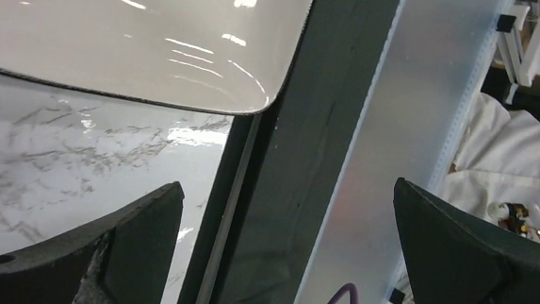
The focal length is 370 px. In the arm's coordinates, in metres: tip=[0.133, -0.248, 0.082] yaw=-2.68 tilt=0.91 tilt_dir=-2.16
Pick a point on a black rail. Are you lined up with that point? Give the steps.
Black rail: pixel (312, 153)
Where the gripper would land if lowered straight down: (174, 134)
Error right in the image: about 0.121 m
Error up in the image: about -0.061 m
Image right, in the arm's axes = (cos(yaw), sin(yaw)) = (cos(-2.68), sin(-2.68)) = (-0.895, -0.445)
Image up, in the arm's axes = (-sin(yaw), cos(yaw)) = (0.445, -0.895)
Move = error right * image right + error up * image up = 0.121 * (-0.895, -0.445) + (-0.061) * (0.445, -0.895) = (-0.135, 0.001) m
Goal = tip + move = (0.133, -0.248) + (-0.135, 0.001) = (-0.002, -0.247) m
Distance to move = sqrt((-0.135)^2 + 0.001^2) = 0.135 m
Lined up (within 0.02 m)? 0.135 >= 0.02, so no
